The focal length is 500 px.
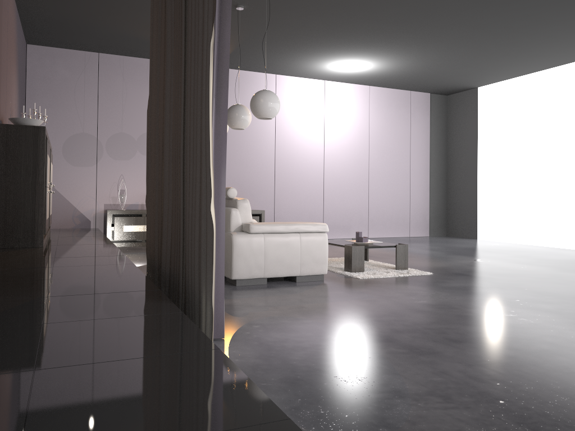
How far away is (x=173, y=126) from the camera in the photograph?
2982mm

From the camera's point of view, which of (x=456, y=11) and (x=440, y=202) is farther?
(x=440, y=202)

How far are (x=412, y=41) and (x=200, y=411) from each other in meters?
6.78

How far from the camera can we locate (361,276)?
15.8 ft

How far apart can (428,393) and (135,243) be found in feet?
20.7

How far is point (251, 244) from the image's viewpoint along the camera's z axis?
14.0 feet

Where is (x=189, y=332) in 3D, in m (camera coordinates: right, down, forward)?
(-0.33, 0.48, 1.67)

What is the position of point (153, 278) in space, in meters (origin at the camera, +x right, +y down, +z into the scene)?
(-0.96, 0.63, 3.55)

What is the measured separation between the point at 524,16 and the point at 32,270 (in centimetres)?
595

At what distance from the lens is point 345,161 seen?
9552 mm

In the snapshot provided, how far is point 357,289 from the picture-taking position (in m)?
4.16

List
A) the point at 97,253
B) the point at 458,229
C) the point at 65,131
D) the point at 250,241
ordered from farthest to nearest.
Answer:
the point at 458,229, the point at 65,131, the point at 250,241, the point at 97,253

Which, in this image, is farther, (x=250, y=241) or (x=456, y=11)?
(x=456, y=11)

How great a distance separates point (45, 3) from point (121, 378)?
5785 millimetres

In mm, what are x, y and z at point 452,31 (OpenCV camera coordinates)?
(2181, -2116, 6582)

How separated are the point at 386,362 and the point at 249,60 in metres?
6.60

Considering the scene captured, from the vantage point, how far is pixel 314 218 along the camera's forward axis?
9.28 m

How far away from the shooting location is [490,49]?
24.2ft

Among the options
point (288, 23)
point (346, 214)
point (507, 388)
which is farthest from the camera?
point (346, 214)

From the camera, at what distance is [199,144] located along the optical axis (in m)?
2.39

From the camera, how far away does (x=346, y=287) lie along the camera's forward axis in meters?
4.26

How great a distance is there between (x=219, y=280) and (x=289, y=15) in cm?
438

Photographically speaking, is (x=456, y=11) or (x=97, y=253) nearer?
(x=97, y=253)
